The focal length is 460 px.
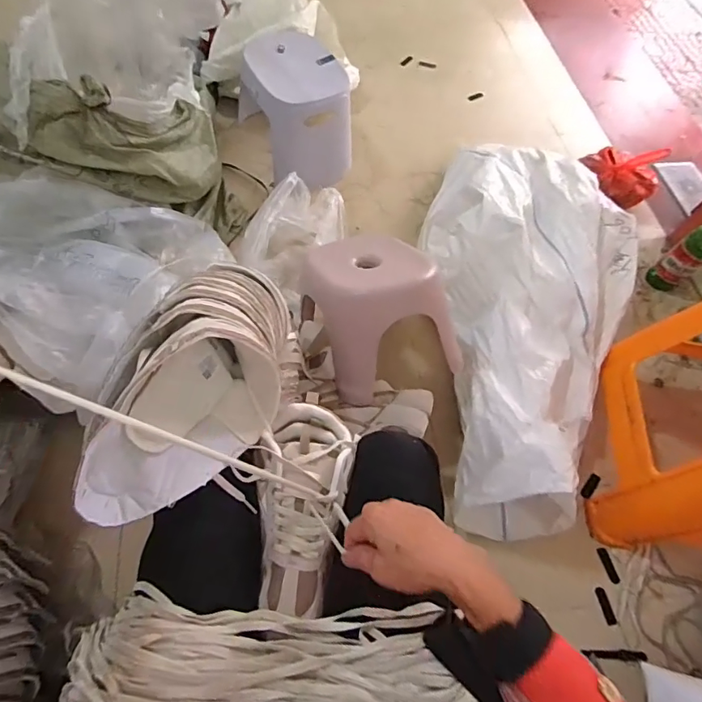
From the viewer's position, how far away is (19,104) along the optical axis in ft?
2.484

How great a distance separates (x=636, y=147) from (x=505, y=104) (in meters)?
0.607

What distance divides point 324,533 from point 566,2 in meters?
2.579

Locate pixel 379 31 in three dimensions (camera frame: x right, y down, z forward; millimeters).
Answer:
(97, -1160, 1634)

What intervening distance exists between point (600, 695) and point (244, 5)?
1626mm

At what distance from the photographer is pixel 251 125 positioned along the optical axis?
4.317 feet

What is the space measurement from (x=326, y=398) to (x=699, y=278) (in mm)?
1015

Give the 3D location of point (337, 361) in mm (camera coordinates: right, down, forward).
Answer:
(-28, 17, 812)

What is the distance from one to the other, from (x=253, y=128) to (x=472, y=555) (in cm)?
129.4

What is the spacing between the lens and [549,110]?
1.467 m

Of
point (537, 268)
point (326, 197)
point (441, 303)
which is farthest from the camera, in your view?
point (326, 197)

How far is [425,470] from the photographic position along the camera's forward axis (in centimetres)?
58.4

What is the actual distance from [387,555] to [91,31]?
3.218ft

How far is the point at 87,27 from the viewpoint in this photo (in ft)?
2.505

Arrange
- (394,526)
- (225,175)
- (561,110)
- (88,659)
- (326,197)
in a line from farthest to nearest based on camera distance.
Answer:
(561,110) > (225,175) > (326,197) > (88,659) > (394,526)

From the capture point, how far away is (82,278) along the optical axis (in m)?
0.809

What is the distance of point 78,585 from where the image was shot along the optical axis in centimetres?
75.2

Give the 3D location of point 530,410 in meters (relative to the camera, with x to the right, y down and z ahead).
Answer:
(0.299, 0.098, 0.830)

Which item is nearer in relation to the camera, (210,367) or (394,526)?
(394,526)

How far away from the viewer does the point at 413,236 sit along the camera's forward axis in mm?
1175

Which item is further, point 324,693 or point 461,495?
point 461,495

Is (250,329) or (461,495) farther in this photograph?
(461,495)

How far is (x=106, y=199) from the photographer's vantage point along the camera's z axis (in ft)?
2.826
